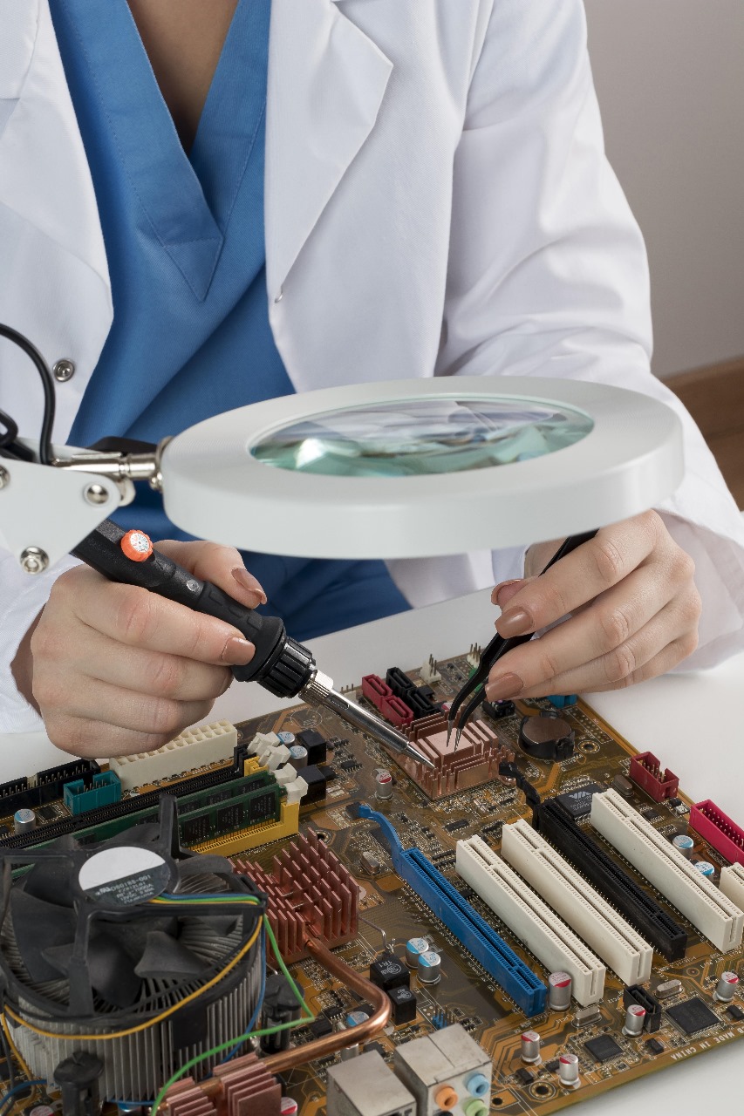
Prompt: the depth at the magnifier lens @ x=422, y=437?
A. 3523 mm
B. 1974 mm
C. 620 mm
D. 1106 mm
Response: C. 620 mm

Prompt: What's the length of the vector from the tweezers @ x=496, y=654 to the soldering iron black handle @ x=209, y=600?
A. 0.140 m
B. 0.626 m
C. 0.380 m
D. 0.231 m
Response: A. 0.140 m

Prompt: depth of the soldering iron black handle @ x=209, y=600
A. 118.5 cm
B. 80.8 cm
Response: B. 80.8 cm

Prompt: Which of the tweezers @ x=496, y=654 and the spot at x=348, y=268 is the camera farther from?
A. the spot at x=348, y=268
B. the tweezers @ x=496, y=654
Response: A. the spot at x=348, y=268

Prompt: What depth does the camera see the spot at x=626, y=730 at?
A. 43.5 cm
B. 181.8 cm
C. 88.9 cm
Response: C. 88.9 cm

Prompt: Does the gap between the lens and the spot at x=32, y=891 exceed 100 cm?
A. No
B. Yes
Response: A. No

